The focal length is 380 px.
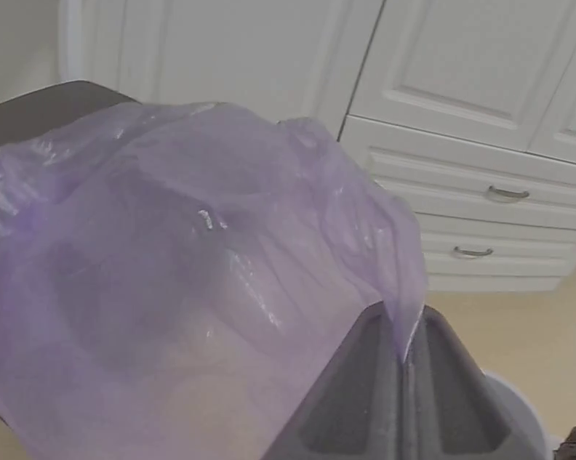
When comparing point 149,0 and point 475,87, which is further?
point 475,87

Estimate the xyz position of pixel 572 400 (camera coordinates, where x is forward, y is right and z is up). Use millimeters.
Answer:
(720, 612, -451)

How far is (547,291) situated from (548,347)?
227 mm

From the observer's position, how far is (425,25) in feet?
1.683

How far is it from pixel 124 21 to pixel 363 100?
41.7 cm

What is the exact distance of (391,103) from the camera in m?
0.609

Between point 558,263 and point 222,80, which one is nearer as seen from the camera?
point 222,80

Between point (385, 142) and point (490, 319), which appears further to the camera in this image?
point (490, 319)

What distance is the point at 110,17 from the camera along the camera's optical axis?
53.6cm

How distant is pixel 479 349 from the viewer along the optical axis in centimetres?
82.8

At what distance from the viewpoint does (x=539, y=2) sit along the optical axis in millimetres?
463

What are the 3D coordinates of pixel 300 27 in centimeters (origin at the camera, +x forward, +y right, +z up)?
(53.2, 0.7, 30.7)

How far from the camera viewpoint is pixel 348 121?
63.4 cm

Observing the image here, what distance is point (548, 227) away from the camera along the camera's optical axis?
0.808 metres

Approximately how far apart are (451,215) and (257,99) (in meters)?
0.476

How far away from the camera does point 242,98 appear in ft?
2.017

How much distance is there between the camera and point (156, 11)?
20.81 inches

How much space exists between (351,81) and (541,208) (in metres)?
0.560

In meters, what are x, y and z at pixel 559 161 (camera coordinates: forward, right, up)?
(0.675, 0.585, 0.121)

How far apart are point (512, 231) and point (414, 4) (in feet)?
1.964

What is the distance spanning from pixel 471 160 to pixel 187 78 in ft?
1.809
